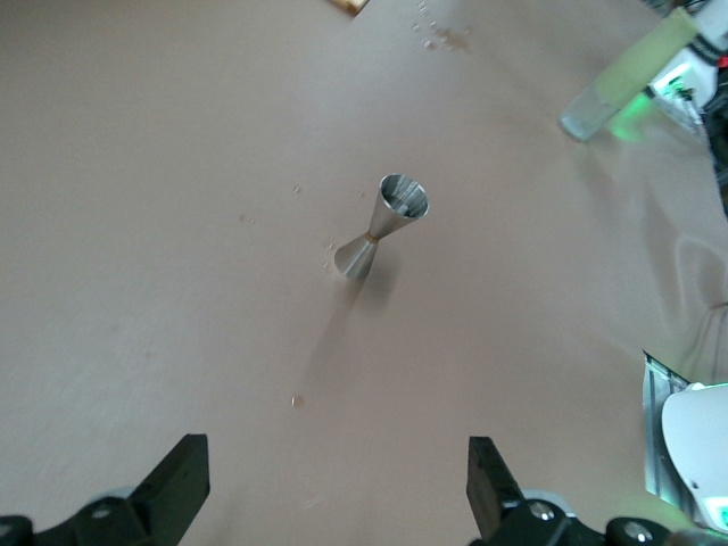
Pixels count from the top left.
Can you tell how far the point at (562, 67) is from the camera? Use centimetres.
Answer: 96.5 centimetres
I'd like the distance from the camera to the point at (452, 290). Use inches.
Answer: 20.0 inches
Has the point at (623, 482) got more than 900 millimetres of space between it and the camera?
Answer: No
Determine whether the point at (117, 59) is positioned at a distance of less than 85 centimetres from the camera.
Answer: Yes
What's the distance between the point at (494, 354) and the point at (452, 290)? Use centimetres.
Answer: 8.5 centimetres
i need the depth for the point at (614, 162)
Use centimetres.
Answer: 85.3 centimetres
